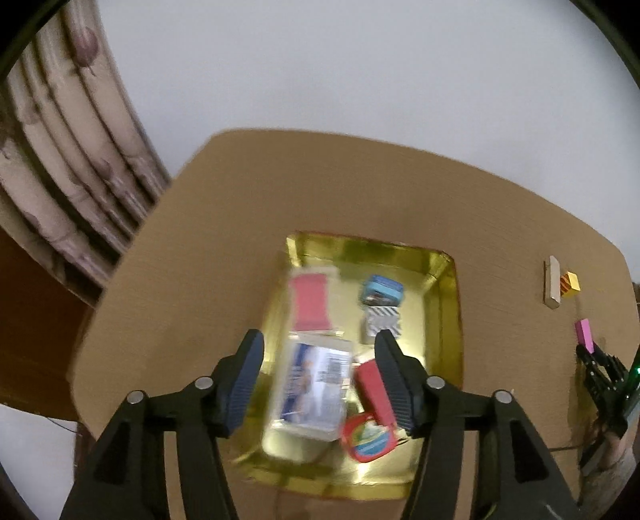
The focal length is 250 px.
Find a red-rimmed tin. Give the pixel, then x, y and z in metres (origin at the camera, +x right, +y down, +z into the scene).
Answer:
(369, 438), at (0.042, 0.144, 0.178)

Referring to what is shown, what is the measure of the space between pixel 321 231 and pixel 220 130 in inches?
16.04

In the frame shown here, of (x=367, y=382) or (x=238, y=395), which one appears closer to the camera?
(x=238, y=395)

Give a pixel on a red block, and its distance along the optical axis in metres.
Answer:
[374,390], 0.188 metres

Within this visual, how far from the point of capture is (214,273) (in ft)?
0.960

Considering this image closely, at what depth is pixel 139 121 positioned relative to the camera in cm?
45.3

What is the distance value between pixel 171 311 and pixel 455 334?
326 millimetres

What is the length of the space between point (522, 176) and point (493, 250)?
272mm

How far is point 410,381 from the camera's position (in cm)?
7.8

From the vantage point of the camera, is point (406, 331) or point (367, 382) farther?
point (406, 331)

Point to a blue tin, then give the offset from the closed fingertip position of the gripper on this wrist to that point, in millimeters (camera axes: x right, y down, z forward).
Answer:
(381,289), offset (59, -18, 109)

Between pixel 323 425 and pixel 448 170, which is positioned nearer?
pixel 323 425

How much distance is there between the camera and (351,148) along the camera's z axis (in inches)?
15.84

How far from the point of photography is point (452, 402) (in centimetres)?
6.4

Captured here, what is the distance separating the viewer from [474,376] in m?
0.220

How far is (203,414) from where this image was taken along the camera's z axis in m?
0.061

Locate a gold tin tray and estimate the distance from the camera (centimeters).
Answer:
(447, 303), 23.4 centimeters

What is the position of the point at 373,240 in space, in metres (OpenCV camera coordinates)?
(0.052, -0.033, 0.249)

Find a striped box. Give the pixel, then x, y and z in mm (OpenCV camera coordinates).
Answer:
(381, 322), at (55, 45, 221)

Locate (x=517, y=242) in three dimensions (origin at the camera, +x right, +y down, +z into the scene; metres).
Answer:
(0.316, -0.049, 0.304)

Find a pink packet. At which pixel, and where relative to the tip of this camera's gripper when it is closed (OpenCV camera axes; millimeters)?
(308, 301), offset (-14, -6, 118)

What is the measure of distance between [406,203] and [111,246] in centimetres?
80.1

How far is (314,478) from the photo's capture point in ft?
0.593
